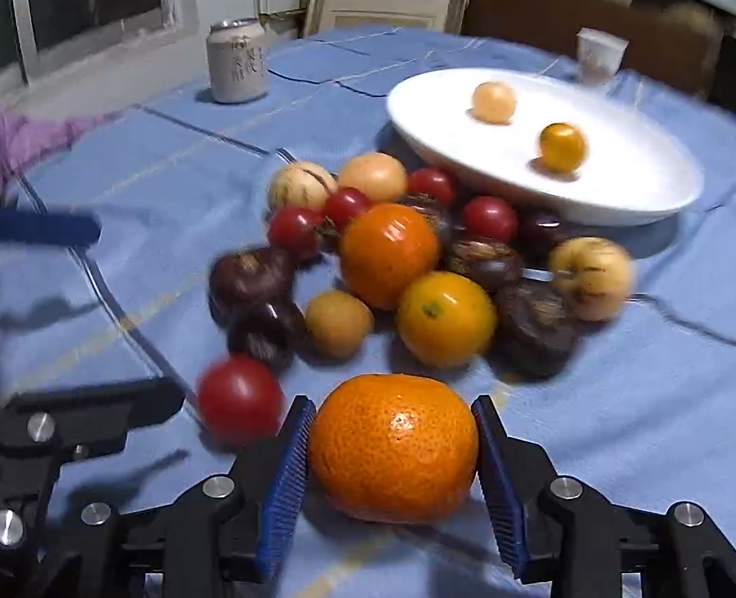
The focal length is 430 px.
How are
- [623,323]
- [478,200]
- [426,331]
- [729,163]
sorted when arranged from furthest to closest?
[729,163], [478,200], [623,323], [426,331]

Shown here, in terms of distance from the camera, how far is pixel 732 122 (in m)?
0.50

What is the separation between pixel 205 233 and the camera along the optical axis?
240mm

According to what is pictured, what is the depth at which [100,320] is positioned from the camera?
186 mm

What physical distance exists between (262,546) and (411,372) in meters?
0.12

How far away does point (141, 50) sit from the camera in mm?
1079

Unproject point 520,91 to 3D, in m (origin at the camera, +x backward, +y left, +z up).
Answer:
(-0.377, -0.152, 0.210)

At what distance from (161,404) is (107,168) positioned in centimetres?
30.0

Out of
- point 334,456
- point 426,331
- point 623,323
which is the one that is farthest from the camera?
point 623,323

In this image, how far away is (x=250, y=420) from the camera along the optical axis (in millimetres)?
131

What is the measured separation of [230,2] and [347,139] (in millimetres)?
1394

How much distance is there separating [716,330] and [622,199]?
0.406 feet

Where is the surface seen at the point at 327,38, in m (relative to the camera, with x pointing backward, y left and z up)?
(-0.623, 0.075, 0.438)

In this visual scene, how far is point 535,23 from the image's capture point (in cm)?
112.8

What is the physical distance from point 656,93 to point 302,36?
1491mm

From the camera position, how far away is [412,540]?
11.7 cm

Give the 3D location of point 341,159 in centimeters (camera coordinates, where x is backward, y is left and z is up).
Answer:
(-30.5, 2.0, 10.3)

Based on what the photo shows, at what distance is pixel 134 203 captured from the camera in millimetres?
269

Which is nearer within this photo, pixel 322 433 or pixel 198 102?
pixel 322 433

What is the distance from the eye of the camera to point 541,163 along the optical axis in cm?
29.5

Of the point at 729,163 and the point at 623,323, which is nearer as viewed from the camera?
the point at 623,323

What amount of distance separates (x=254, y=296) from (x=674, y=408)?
192 millimetres

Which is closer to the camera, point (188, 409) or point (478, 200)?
point (188, 409)
